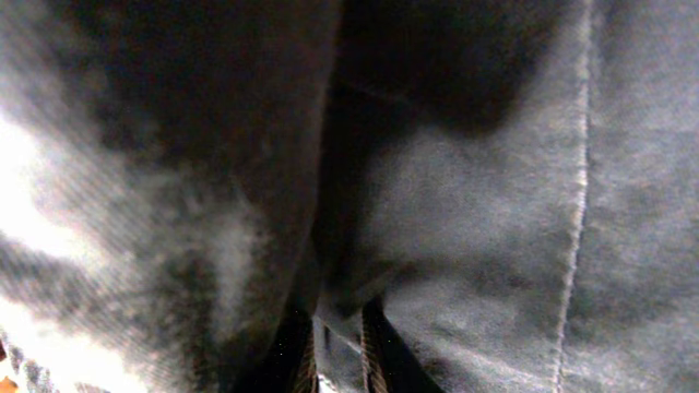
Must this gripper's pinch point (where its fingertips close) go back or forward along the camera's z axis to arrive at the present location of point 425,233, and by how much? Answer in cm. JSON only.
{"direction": "back", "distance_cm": 2.4}

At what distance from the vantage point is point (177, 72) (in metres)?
0.045

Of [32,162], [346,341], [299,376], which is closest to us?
[32,162]

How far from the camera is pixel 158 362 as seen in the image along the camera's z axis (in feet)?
0.203

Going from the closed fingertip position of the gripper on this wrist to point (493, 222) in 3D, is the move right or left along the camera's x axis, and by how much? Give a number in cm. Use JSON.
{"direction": "right", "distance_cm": 2.7}

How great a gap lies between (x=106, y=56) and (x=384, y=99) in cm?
4.0

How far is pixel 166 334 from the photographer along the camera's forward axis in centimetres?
6.0

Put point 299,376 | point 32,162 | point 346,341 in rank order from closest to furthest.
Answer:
point 32,162 < point 299,376 < point 346,341

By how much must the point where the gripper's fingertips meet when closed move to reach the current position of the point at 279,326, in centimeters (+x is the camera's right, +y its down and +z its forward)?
(-1.4, -0.6, -1.8)

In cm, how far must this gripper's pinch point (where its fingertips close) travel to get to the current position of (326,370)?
3.5

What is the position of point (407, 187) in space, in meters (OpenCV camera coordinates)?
(0.012, -0.002, 0.069)

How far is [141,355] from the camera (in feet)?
0.201

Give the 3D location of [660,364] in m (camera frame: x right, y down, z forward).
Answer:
(0.058, 0.031, 0.065)

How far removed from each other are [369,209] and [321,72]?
0.096 feet

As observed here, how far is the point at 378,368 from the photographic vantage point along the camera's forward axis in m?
0.069

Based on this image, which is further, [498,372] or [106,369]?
[498,372]

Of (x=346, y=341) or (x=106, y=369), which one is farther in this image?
(x=346, y=341)

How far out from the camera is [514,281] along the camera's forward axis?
68mm

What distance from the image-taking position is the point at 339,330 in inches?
3.99

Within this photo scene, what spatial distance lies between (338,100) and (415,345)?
0.064 m

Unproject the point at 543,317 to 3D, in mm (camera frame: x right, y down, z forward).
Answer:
(39, 24, 70)

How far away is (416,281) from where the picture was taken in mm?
78

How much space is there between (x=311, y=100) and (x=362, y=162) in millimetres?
16

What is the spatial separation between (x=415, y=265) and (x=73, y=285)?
61mm

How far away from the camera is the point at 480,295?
7.3cm

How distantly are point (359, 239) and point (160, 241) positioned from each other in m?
0.041

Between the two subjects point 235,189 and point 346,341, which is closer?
point 235,189
